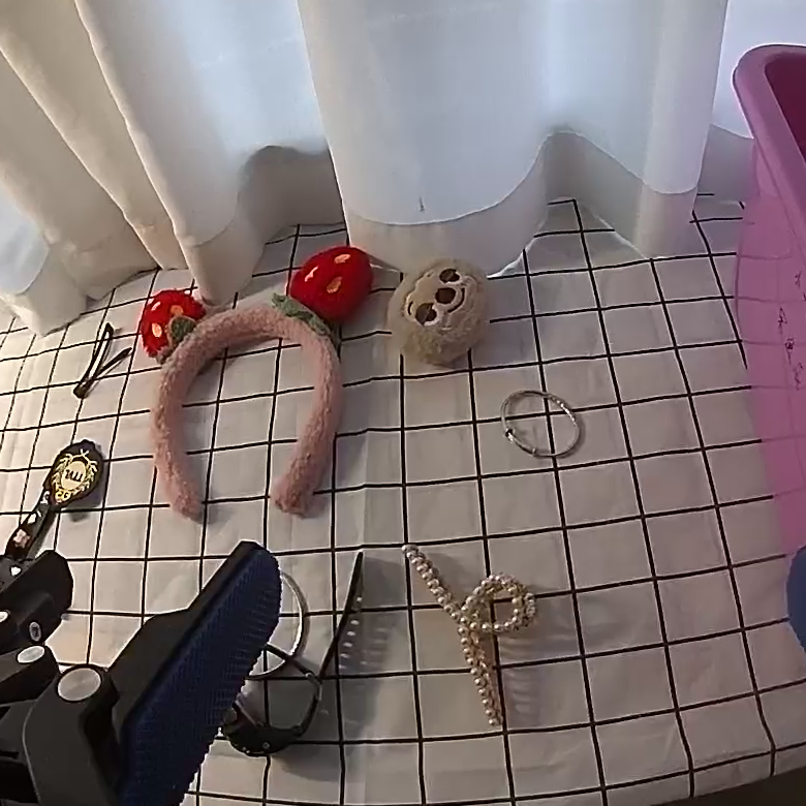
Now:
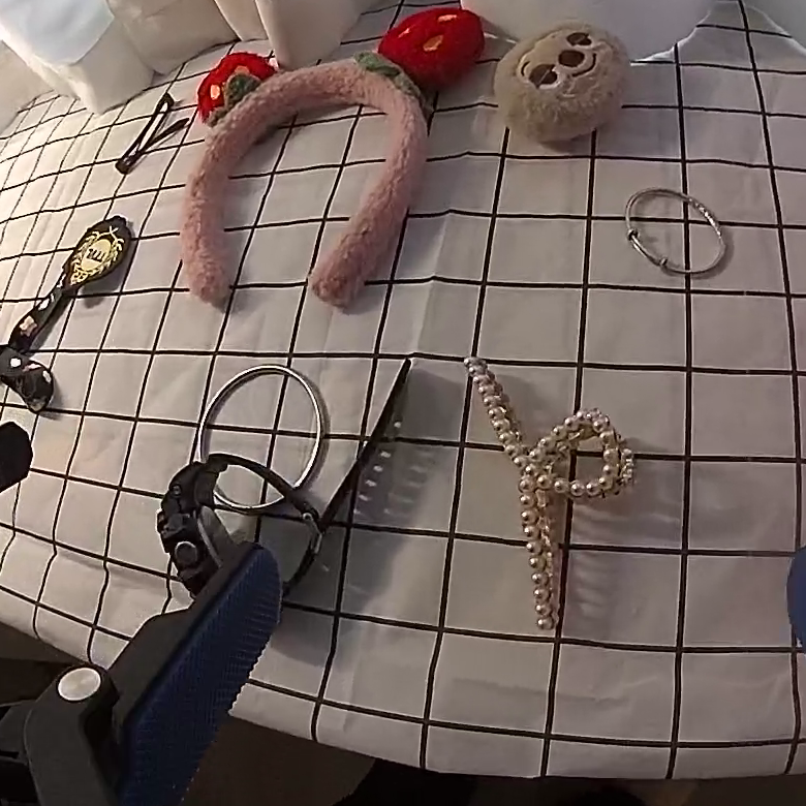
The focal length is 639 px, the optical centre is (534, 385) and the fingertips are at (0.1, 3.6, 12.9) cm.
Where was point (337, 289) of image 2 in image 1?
[295, 502]
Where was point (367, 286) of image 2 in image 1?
[315, 496]
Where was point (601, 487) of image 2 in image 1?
[515, 624]
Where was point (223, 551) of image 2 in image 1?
[250, 708]
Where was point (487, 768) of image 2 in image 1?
out of view
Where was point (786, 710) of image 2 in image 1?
[679, 751]
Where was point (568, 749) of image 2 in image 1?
[530, 805]
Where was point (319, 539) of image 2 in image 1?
[319, 691]
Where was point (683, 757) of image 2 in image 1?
[612, 796]
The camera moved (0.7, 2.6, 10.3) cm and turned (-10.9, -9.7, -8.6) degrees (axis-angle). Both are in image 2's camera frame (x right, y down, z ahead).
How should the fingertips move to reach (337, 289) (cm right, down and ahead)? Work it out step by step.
Same point in image 1: (295, 502)
Lens distortion: too large to triangulate
Depth by eye ≈ 28.9 cm
Right of the camera ≈ -9.3 cm
Down from the camera ≈ -4.5 cm
From the fingertips = (right, down, depth) - fingertips = (-9.3, -4.5, 28.9) - (0.1, 3.6, 12.9) = (-9.4, -8.1, 16.0) cm
Would closing now pinch that exact spot? no
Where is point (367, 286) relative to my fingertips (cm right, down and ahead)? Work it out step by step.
Same point in image 1: (315, 496)
Lens distortion: too large to triangulate
Depth by eye ≈ 30.1 cm
Right of the camera ≈ -8.1 cm
Down from the camera ≈ -4.8 cm
From the fingertips = (right, down, depth) - fingertips = (-8.1, -4.8, 30.1) - (0.1, 3.6, 12.9) = (-8.2, -8.4, 17.2) cm
Would closing now pinch that exact spot? no
